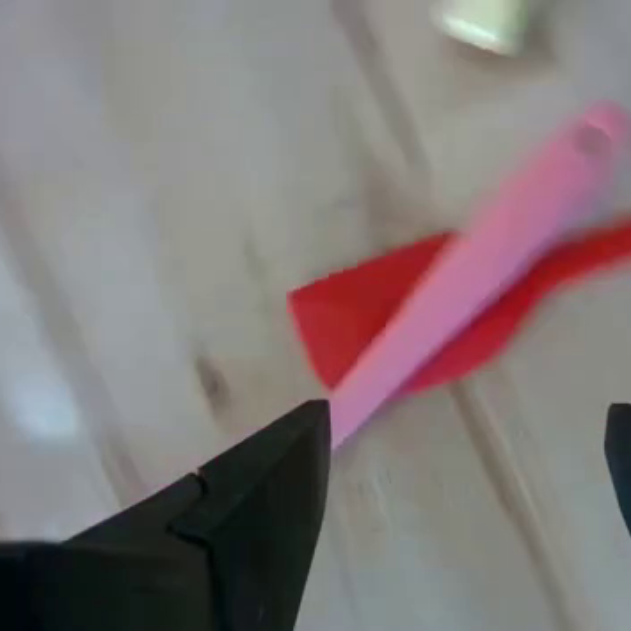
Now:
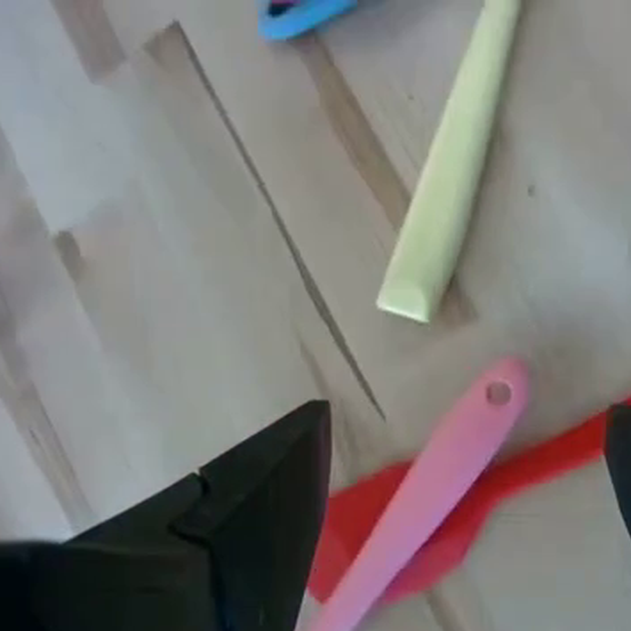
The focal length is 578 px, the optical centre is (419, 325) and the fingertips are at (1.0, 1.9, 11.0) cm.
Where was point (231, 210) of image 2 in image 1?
out of view
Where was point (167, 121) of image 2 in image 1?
out of view
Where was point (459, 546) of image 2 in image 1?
[496, 339]
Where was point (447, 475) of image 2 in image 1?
[501, 245]
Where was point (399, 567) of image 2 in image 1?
[421, 358]
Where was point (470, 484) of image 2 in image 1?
[529, 258]
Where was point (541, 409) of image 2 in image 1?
[625, 182]
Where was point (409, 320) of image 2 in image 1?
[479, 49]
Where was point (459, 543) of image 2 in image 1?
[497, 335]
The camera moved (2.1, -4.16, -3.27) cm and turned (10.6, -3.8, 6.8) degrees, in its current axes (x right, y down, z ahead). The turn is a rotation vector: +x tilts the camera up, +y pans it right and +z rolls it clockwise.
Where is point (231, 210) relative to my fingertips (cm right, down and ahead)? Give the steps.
Same point in image 1: out of view, so can't triangulate
Estimated depth ~ 20.7 cm
Right of the camera = (x - centre x) * depth / focal length = (231 - 419) * 20.7 / 578 = -6.7 cm
Down from the camera = (y - centre y) * depth / focal length = (210 - 325) * 20.7 / 578 = -4.1 cm
Offset = (right, down, depth) - fingertips = (-6.7, -4.1, 20.7) - (1.0, 1.9, 11.0) = (-7.7, -6.0, 9.7) cm
If I closed now, would that point be between the fingertips? no
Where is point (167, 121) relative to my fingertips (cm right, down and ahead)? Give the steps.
Same point in image 1: out of view, so can't triangulate
Estimated depth ~ 21.4 cm
Right of the camera = (x - centre x) * depth / focal length = (167 - 419) * 21.4 / 578 = -9.3 cm
Down from the camera = (y - centre y) * depth / focal length = (121 - 325) * 21.4 / 578 = -7.6 cm
Offset = (right, down, depth) - fingertips = (-9.3, -7.6, 21.4) - (1.0, 1.9, 11.0) = (-10.3, -9.5, 10.4) cm
If I closed now, would that point be between the fingertips? no
